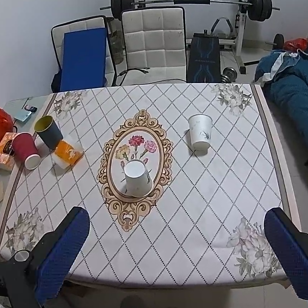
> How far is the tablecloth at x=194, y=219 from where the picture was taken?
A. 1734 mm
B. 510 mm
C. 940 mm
B
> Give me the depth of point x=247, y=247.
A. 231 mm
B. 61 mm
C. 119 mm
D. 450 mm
D
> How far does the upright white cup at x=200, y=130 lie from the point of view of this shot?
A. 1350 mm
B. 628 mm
B
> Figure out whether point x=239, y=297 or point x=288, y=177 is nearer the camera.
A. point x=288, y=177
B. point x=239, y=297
A
